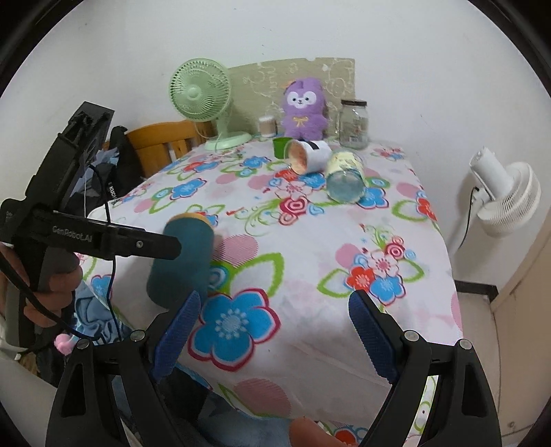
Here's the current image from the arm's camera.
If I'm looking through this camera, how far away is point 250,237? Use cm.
28.7cm
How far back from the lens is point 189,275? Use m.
0.192m
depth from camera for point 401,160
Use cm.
46.5cm
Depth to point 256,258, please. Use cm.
25.5cm
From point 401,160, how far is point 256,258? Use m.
0.475m
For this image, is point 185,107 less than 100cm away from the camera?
Yes
